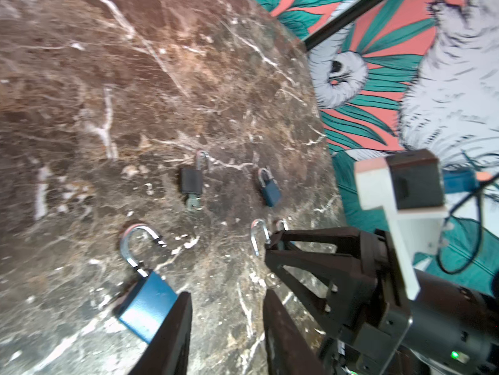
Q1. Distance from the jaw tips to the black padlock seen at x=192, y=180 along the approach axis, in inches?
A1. 7in

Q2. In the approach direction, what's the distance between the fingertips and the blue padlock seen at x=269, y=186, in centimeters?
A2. 25cm

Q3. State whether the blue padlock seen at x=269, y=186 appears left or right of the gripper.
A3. right

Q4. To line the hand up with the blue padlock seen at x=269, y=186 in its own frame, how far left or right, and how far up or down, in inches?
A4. 3in right and 3in down

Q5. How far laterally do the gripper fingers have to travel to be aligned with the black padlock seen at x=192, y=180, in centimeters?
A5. 4cm left

